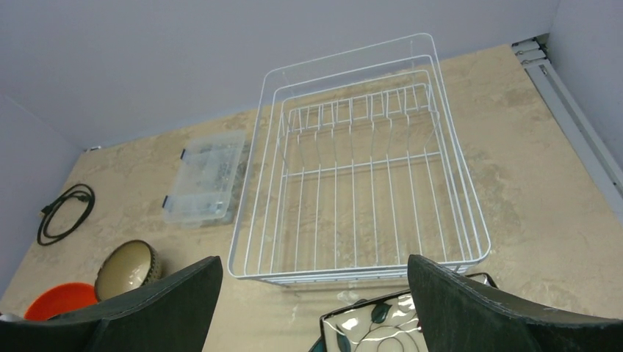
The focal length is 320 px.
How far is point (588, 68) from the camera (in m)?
0.511
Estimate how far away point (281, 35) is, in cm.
62.3
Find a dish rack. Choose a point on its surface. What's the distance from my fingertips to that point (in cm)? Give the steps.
Where the fingertips would meet: at (312, 258), depth ≈ 14.6 cm
Dish rack: at (360, 198), depth ≈ 53.3 cm
Ahead = object depth - fingertip depth = 53.3 - 14.6 = 38.7 cm
Right of the fingertips ≈ 7.4 cm
Down from the fingertips ≈ -0.5 cm
Distance = √(ahead² + right² + down²) = √(38.7² + 7.4² + (-0.5)²) = 39.4 cm
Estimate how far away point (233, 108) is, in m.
0.775
